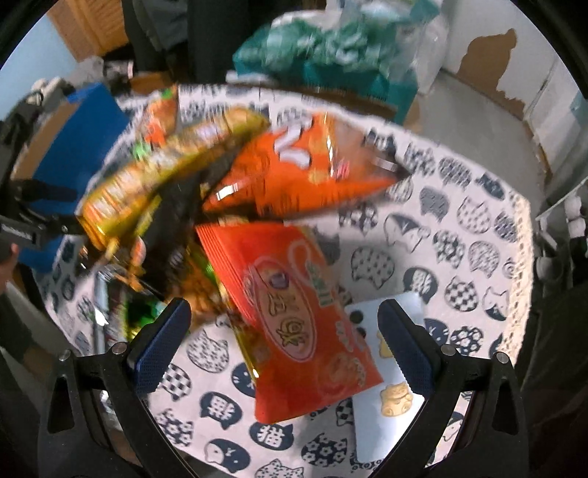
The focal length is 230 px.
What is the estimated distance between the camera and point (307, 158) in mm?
158

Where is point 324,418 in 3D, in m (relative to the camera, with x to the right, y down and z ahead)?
(0.035, 0.158, 0.151)

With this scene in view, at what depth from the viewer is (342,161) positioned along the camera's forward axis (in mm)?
156

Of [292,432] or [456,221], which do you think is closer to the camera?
[292,432]

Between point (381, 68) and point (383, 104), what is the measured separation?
8.1 cm

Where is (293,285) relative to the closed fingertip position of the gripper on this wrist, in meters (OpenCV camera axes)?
(0.004, -0.005, 0.018)

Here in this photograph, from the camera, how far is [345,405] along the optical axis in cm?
15.4

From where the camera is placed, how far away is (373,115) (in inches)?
14.54

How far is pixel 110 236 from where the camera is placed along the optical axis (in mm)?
131

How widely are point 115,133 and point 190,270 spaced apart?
0.329m

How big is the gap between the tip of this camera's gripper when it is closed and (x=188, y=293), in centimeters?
7.8

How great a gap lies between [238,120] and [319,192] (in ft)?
0.415

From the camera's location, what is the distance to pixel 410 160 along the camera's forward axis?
0.209 m

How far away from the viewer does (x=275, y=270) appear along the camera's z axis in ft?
0.490

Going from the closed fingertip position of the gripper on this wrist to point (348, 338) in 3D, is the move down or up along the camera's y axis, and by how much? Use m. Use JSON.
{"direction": "down", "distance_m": 0.032}

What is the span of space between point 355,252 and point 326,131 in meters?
0.110

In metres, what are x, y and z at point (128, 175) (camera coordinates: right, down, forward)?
(-0.129, -0.051, 0.150)

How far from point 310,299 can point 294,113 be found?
214 millimetres

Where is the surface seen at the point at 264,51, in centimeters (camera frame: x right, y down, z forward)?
(-3.1, -29.0, 26.3)

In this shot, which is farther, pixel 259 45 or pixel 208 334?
pixel 259 45

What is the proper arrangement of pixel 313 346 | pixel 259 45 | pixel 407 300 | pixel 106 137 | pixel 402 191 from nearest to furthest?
pixel 313 346 → pixel 407 300 → pixel 402 191 → pixel 106 137 → pixel 259 45

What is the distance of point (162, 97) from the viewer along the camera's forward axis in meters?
0.193

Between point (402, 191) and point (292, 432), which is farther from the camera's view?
point (402, 191)

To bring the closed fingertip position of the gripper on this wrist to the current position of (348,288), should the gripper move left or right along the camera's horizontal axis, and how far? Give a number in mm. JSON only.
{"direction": "right", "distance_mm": 56}

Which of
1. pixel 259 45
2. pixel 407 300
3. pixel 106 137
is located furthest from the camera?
pixel 259 45

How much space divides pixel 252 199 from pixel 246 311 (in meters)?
0.080

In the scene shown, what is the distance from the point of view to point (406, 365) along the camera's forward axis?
0.232 ft
